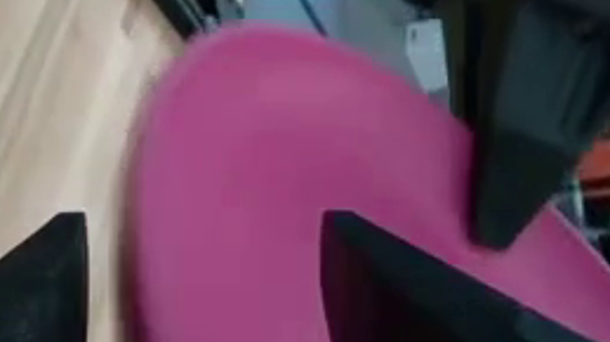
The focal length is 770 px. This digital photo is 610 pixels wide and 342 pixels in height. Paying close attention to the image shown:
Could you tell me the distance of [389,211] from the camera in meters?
0.215

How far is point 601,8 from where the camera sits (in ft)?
0.698

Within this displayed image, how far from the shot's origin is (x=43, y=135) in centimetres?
47.2

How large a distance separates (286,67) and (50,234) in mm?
105

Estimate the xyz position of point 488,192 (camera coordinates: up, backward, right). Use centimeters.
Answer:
(-0.5, -23.1, 5.0)

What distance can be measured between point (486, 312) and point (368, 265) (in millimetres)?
16

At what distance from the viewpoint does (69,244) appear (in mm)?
90

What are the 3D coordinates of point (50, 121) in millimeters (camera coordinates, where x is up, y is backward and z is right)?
(32, -481, -167)

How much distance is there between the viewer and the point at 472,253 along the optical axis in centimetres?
23.6

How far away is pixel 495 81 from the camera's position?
0.225 m

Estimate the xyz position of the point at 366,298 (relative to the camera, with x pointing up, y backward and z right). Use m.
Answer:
(-0.015, -0.094, 0.007)

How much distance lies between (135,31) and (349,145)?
0.424m

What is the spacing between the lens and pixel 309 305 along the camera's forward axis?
166 millimetres

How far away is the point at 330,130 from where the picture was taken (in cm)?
19.9

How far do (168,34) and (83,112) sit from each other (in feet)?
0.485

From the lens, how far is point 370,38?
4.179 meters
